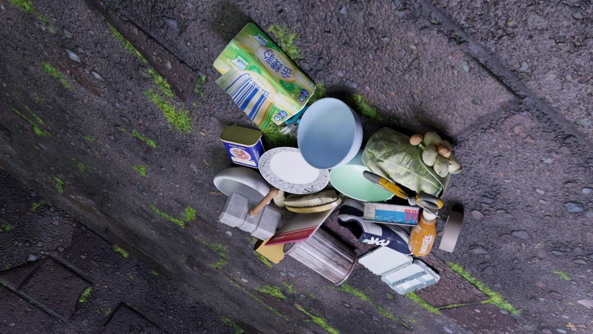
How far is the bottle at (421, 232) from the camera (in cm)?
104.5
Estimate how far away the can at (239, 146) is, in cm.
113.5
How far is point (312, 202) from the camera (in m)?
1.161
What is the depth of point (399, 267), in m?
1.264
